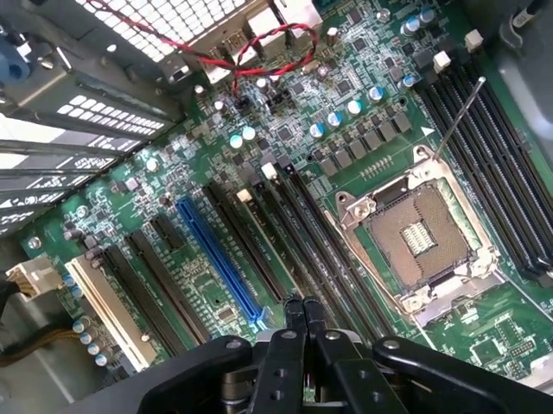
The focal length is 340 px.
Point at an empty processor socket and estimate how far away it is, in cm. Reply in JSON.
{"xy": [422, 233], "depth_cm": 21.7}
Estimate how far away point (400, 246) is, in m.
0.218
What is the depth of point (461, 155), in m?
0.208
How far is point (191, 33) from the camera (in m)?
0.170
